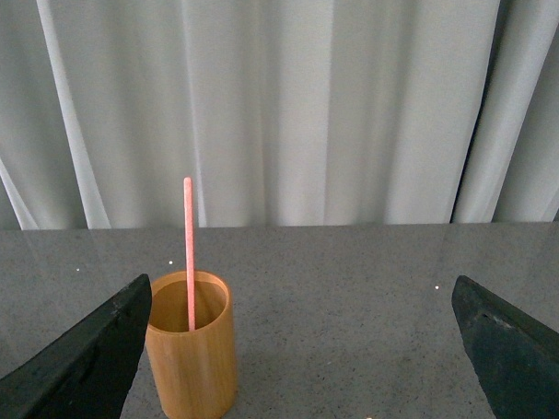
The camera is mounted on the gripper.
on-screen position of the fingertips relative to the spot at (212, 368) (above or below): Above
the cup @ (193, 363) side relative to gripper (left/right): Left
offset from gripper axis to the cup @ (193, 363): Left: 7 cm and down: 19 cm
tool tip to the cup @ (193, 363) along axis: 12 cm
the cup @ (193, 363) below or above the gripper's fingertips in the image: Below
